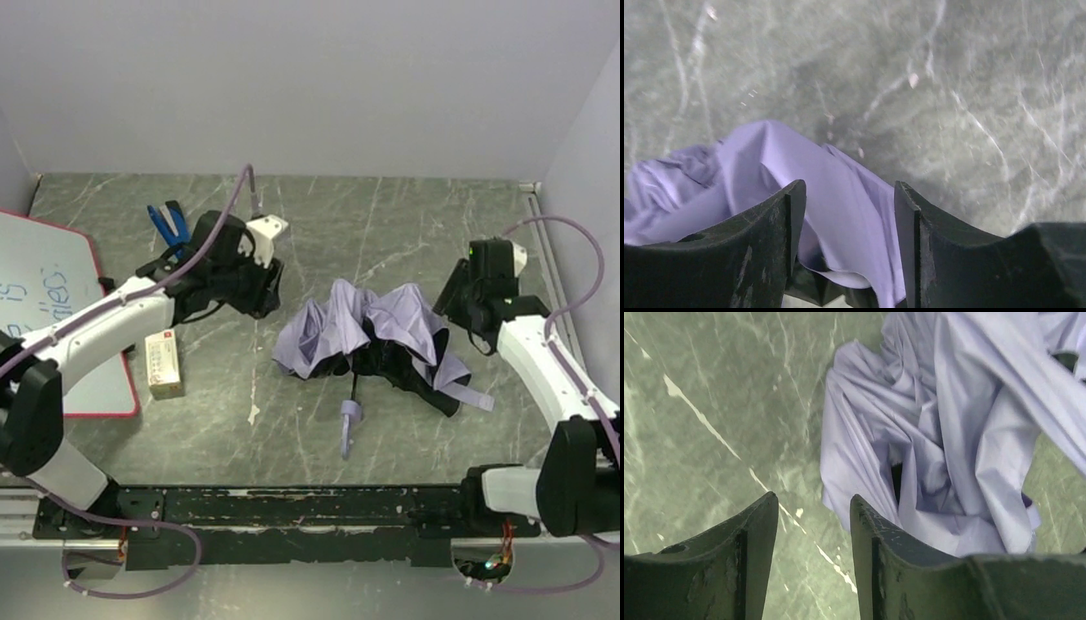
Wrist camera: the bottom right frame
How far is it, along the gripper's heading, from the fingertips to the fabric at [941, 437]?
A: 2.1 cm
B: 1.2 cm
C: 3.8 cm
D: 6.9 cm
Answer:
D
Is the gripper more to the left than the fabric at [941, 437] is?
A: No
B: Yes
Answer:
B
